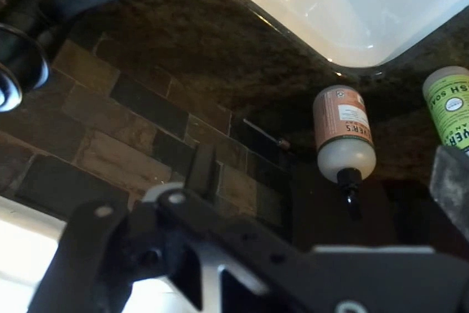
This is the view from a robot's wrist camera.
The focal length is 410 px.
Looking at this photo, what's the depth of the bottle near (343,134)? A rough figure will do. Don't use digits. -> Four hundred sixty-four millimetres
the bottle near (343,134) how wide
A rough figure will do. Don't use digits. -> Sixty-four millimetres
